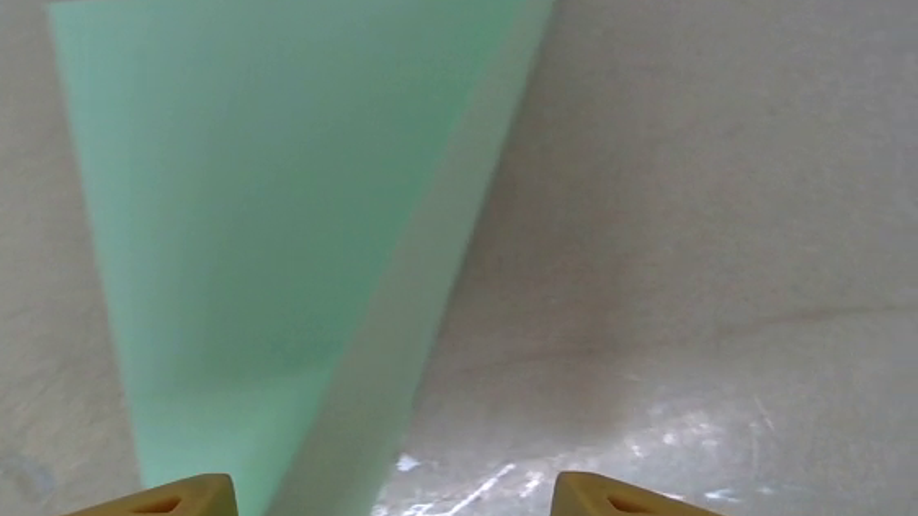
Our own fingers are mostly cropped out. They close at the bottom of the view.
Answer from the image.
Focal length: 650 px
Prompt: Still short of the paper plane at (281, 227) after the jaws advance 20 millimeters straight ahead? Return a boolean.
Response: true

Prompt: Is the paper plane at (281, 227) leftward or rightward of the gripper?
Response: left

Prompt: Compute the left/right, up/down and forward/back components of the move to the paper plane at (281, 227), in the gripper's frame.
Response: left: 21 millimeters, up: 27 millimeters, forward: 40 millimeters

